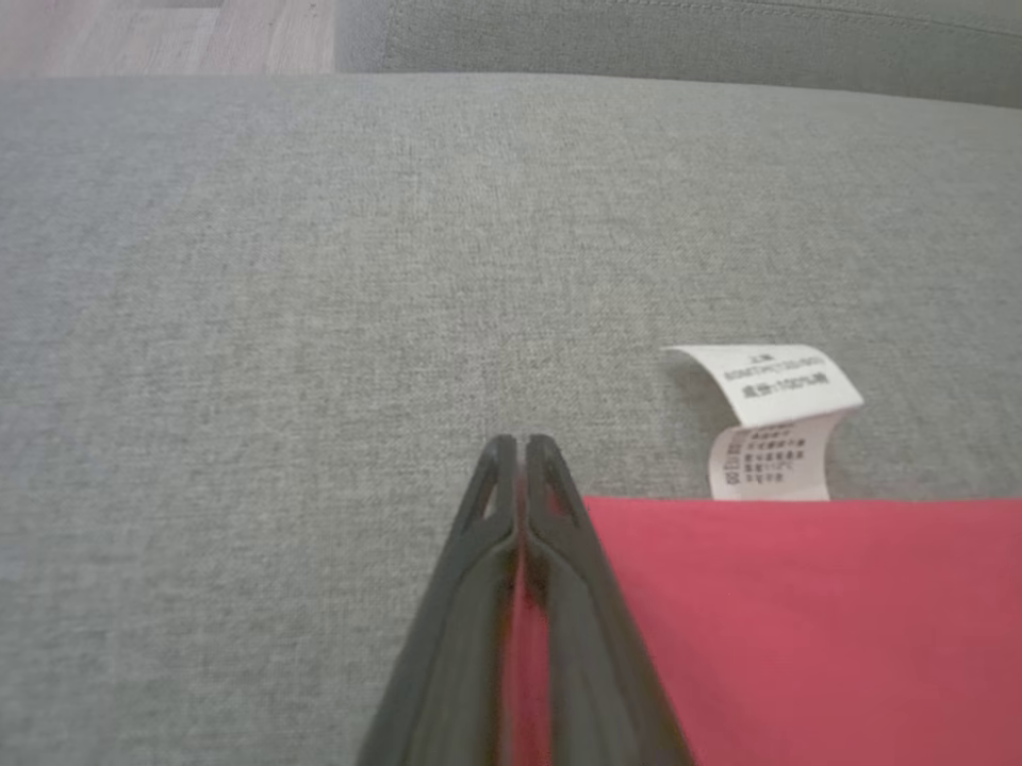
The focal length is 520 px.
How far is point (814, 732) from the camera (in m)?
0.087
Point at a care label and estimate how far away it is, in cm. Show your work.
Pixel: (774, 426)
Endpoints: (765, 345), (765, 499)
Span in the image = 499 - 345 = 154 px
True span ≈ 3.4 cm
Depth = focal length × true span / span in the image = 520 × 3.4 / 154 = 11.5 cm
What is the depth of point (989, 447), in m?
0.116
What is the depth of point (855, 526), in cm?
10.7
